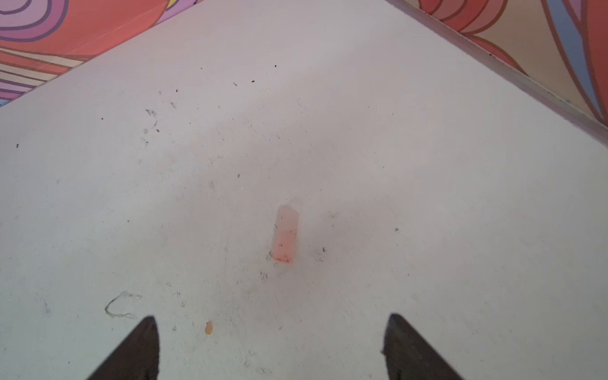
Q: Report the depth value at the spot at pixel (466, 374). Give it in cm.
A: approx. 19.8 cm
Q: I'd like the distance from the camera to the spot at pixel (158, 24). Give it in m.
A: approx. 0.387 m
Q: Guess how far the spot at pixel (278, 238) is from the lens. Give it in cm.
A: approx. 23.4 cm
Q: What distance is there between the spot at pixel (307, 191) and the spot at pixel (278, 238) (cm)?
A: approx. 4.7 cm
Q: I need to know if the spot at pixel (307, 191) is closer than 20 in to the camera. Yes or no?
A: yes
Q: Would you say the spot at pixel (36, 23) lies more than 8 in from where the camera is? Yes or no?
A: yes
